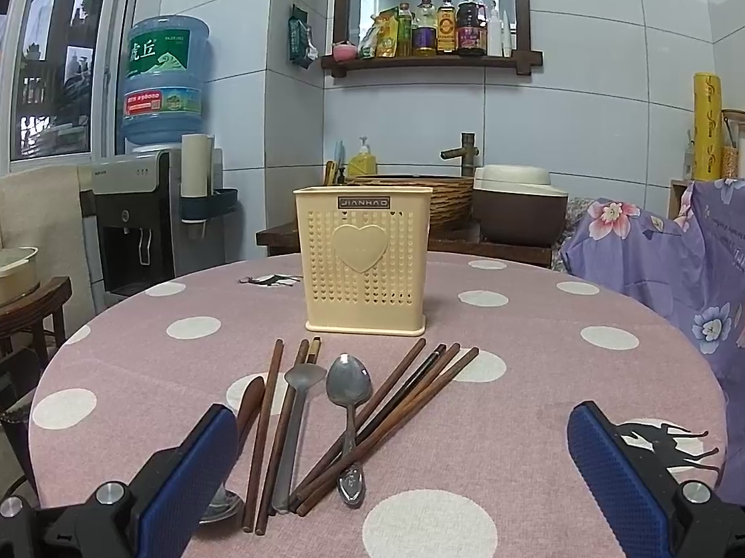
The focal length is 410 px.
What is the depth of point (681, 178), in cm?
118.1
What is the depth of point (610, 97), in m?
1.172
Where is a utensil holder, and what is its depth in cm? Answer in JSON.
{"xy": [364, 275], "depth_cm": 42.7}
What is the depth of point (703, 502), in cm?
5.7
